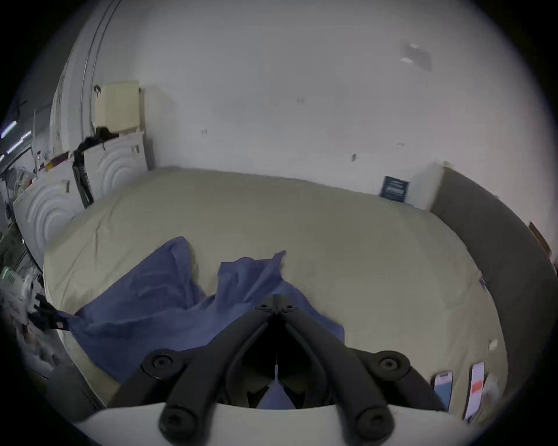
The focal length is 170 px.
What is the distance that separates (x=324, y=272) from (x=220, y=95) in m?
1.099

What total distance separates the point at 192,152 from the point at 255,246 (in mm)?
1019

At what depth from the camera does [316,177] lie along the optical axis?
3.128 feet

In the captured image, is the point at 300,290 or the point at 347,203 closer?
the point at 300,290

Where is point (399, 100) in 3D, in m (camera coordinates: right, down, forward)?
(0.662, -0.674, 0.574)

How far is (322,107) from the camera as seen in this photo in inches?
28.56

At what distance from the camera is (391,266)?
37.4 centimetres

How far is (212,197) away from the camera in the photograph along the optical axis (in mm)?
655

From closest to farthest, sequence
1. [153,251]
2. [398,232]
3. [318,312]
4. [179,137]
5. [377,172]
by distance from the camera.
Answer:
[318,312], [153,251], [398,232], [377,172], [179,137]

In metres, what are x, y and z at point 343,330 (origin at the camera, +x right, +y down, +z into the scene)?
(0.118, 0.196, 0.245)

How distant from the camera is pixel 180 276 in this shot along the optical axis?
0.993ft

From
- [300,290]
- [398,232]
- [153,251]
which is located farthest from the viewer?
[398,232]

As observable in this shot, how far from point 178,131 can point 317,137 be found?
0.998m

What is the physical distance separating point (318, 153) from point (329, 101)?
0.312 meters

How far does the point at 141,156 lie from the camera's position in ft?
3.254

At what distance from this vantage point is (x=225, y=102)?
80.3cm

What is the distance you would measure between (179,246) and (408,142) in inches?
46.19

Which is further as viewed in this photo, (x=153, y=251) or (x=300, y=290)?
(x=153, y=251)

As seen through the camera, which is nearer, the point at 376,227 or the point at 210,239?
the point at 210,239

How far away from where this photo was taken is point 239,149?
0.964 meters

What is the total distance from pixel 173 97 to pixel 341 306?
150.7 centimetres

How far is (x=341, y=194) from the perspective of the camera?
0.771m

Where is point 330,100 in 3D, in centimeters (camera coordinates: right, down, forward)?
(27.1, -65.2, 69.6)
